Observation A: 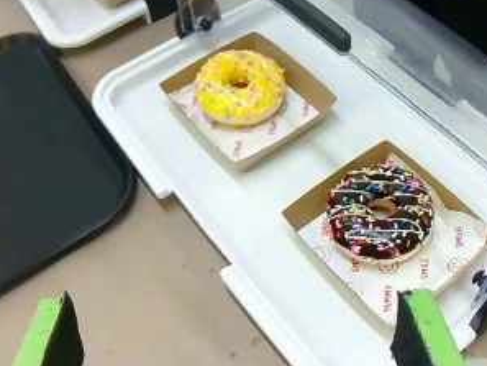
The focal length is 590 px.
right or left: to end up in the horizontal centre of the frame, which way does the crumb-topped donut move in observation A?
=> left
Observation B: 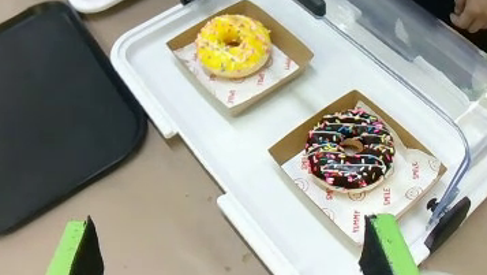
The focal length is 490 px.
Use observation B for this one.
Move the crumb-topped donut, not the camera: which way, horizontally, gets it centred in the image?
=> left
